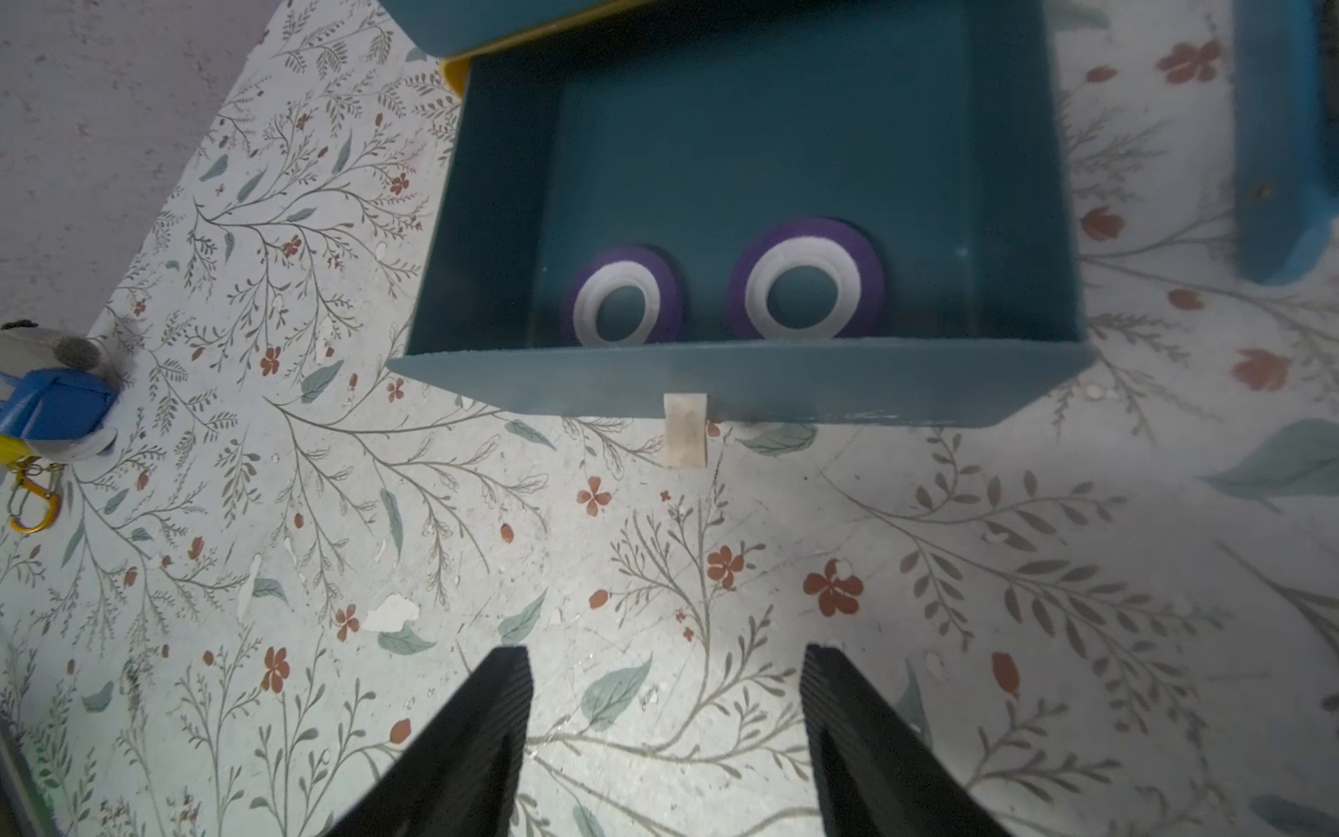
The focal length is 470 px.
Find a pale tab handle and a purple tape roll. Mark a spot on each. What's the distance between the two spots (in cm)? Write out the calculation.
Pale tab handle: pixel (685, 405), depth: about 14.6 cm
Purple tape roll: pixel (811, 242), depth: about 17.6 cm
Gap in the image plane: about 7.5 cm
Depth gap = 17.6 - 14.6 = 3.0 cm
Total distance = sqrt(gap in the image plane^2 + depth gap^2) = sqrt(7.5^2 + 3.0^2) = 8.1 cm
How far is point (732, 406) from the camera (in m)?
0.160
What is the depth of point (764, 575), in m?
0.162
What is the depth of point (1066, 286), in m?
0.100
